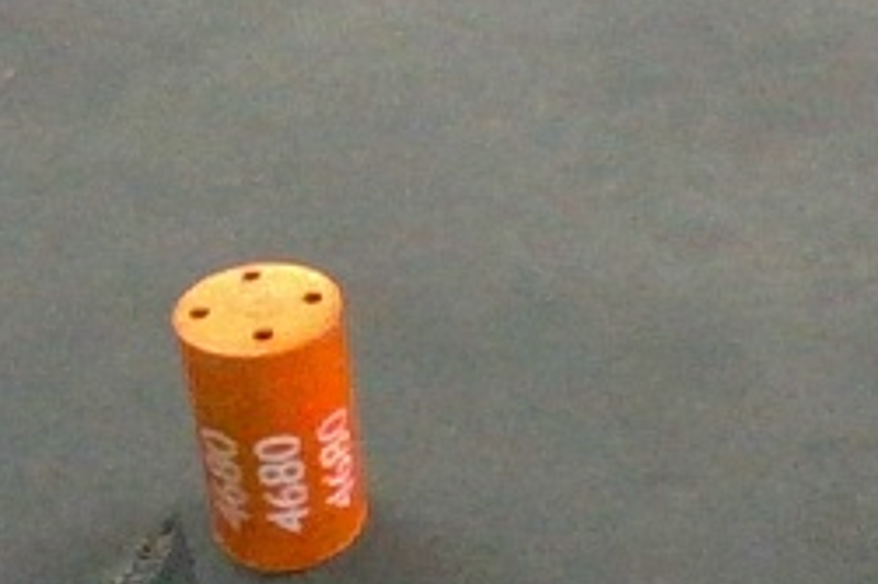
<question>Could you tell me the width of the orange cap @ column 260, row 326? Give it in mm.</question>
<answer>About 42 mm.</answer>
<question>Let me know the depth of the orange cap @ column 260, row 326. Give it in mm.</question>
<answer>379 mm from the camera.</answer>
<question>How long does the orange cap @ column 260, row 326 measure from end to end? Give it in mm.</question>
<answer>Best guess, 89 mm.</answer>
